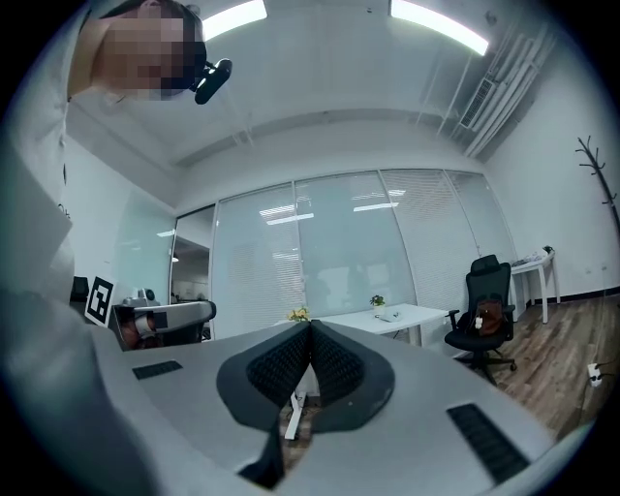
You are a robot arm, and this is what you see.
Prompt: How far back from the lens is pixel <427, 341>? Reply in plain English.
Response: Depth: 1.09 m.

Prompt: Which would the camera see as farther away: pixel <423, 173> or pixel <224, 172>? Reply in plain English.
Response: Pixel <224, 172> is the more distant one.

Prompt: What's the distance to pixel <279, 314> from the camera position? Reply in plain English.
Response: Somewhere near 1.31 m.

Prompt: Depth of pixel <445, 213> from the viewer? Reply in plain English.
Response: Looks like 1.36 m.

Prompt: Give me the depth of pixel <282, 201>. Reply in plain English.
Response: Its depth is about 1.63 m.

Prompt: Work out how far pixel <217, 196> is from the camera's viewpoint. Reply in plain English.
Response: 1.76 m from the camera.

